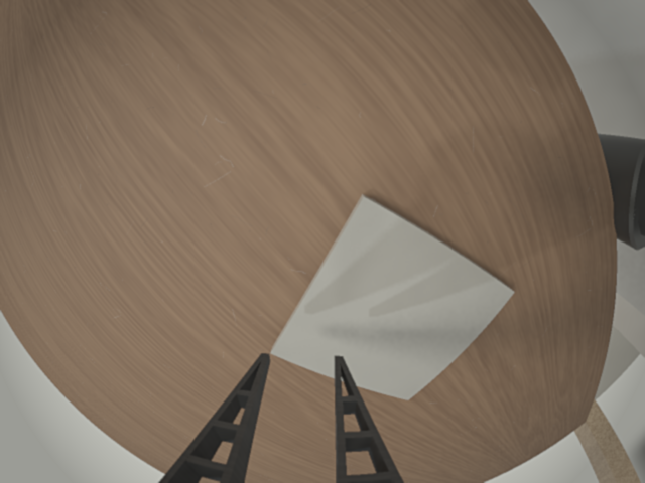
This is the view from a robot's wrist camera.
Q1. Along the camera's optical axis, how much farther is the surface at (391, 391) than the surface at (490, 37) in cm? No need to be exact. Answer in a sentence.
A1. Subtracting the depth of the surface at (490, 37) from that of the surface at (391, 391) gives 8cm.

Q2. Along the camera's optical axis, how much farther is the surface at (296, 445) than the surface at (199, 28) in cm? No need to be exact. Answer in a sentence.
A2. Subtracting the depth of the surface at (199, 28) from that of the surface at (296, 445) gives 12cm.

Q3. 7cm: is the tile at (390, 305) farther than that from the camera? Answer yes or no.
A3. Yes

